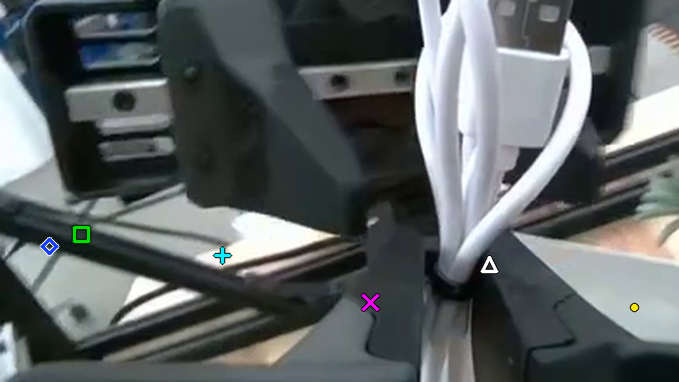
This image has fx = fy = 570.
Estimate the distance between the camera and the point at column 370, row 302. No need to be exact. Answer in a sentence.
The photo places the point at column 370, row 302 at a depth of 74 millimeters.
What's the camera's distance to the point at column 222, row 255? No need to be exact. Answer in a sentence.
The estimated depth of the point at column 222, row 255 from the camera is 672 millimeters.
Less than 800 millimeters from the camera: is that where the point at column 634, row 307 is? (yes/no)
Yes
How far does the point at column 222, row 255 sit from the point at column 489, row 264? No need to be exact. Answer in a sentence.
The point at column 489, row 264 and the point at column 222, row 255 sit about 610 millimeters from each other.
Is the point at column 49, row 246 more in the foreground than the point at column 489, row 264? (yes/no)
No
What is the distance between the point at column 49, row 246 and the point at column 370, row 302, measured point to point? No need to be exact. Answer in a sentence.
Measured in 3D, the distance from the point at column 49, row 246 to the point at column 370, row 302 is 479 millimeters.
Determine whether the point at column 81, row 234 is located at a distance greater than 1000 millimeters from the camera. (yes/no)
No
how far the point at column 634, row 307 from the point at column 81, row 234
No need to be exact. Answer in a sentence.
The point at column 634, row 307 and the point at column 81, row 234 are 429 millimeters apart.
